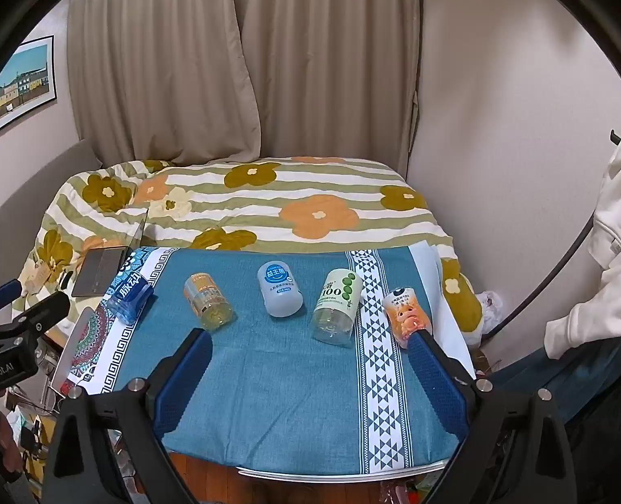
Q1. I want to know how far point (489, 119) is from the camera.
A1. 0.655 meters.

Q2. Check: point (345, 420) nearer than 0.5 meters to camera? Answer yes or no.
A2. Yes.

Q3. Depth of point (284, 67) from the viewer?
A3. 1.082 meters.

Q4. For this image, determine the depth of point (262, 136).
A4. 1.375 meters.

Q5. Given point (290, 105) and point (205, 293), return the one closer to the camera.
A5. Point (205, 293).

Q6. Judge whether point (276, 374) lies more than 0.2 meters away from the camera. Answer yes or no.
A6. Yes.

Q7. Report the point-to-point distance between point (290, 105) and point (284, 67).
A7. 0.242 meters.

